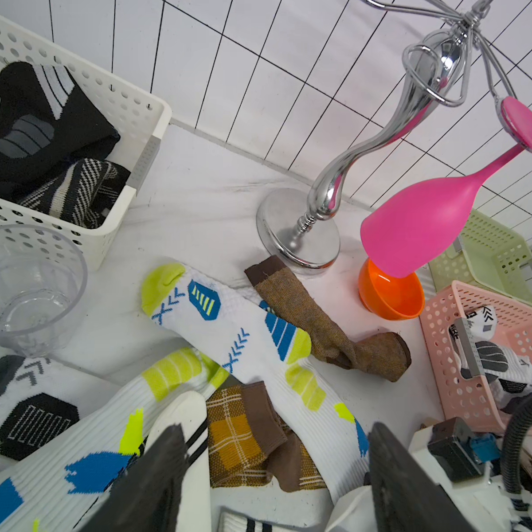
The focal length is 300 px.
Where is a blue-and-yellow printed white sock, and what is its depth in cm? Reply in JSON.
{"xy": [258, 346], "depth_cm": 34.1}
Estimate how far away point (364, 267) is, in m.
0.452
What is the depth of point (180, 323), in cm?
29.8
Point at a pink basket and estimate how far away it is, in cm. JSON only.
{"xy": [527, 333], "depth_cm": 60.8}
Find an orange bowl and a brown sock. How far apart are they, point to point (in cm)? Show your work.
Orange bowl: pixel (394, 289), depth: about 49.7 cm
Brown sock: pixel (380, 355), depth: about 41.0 cm
Gap across the image: about 9.8 cm
Depth gap = 49.7 - 41.0 = 8.7 cm
Straight-line distance = sqrt(gap across the image^2 + depth gap^2) = sqrt(9.8^2 + 8.7^2) = 13.1 cm
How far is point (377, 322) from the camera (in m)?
0.482
